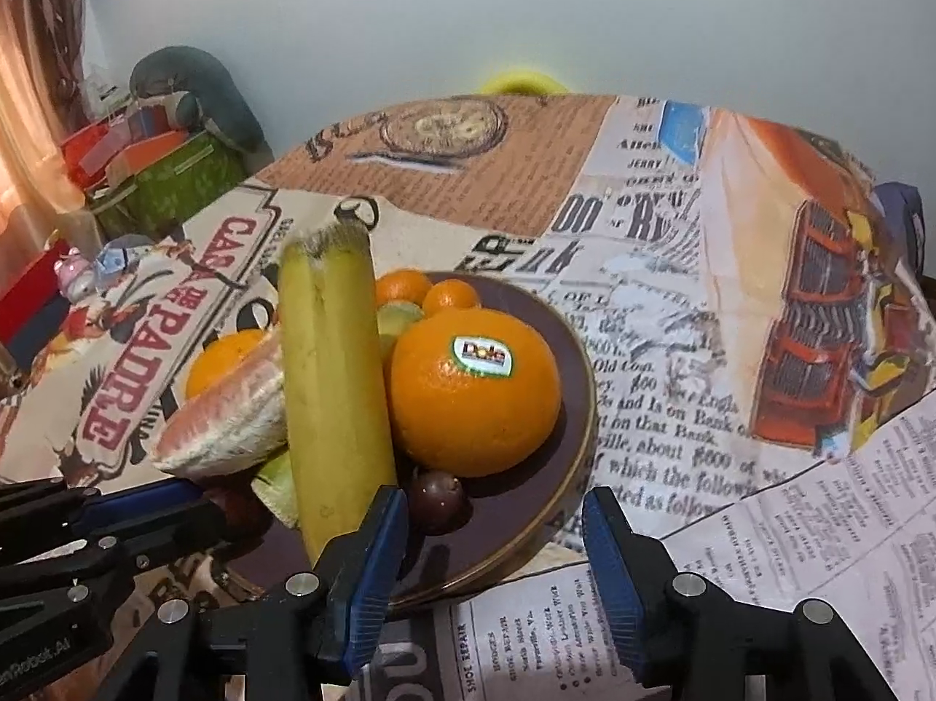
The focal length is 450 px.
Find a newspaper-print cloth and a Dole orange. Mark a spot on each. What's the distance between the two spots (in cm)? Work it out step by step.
Newspaper-print cloth: pixel (760, 359), depth ≈ 18.4 cm
Dole orange: pixel (476, 403), depth ≈ 13.9 cm
Gap across the image ≈ 13.1 cm
Depth gap = 18.4 - 13.9 = 4.5 cm
Total distance = √(gap across the image² + depth gap²) = √(13.1² + 4.5²) = 13.9 cm
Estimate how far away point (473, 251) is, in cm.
31.6
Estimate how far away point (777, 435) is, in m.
0.166
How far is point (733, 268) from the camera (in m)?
0.260
